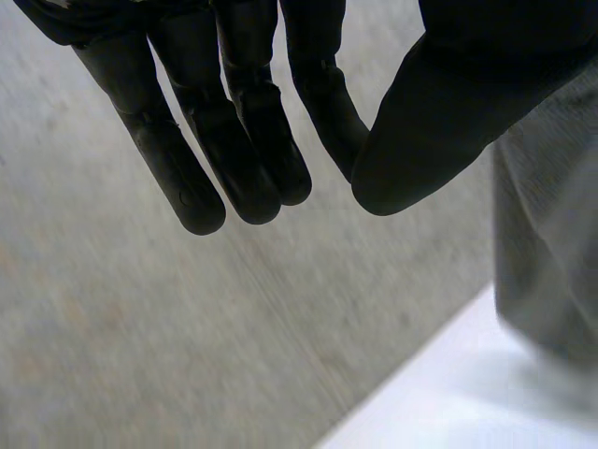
From the camera, how far is point x=300, y=391?
A: 58.1 in B: 27.4 in
=> B
Is point x=434, y=241 less than 10 in away from where the picture was taken?
A: No B: Yes
=> A
Estimate the camera's range to point x=292, y=246.
A: 13.8 in B: 29.7 in C: 6.4 in D: 64.0 in
=> B
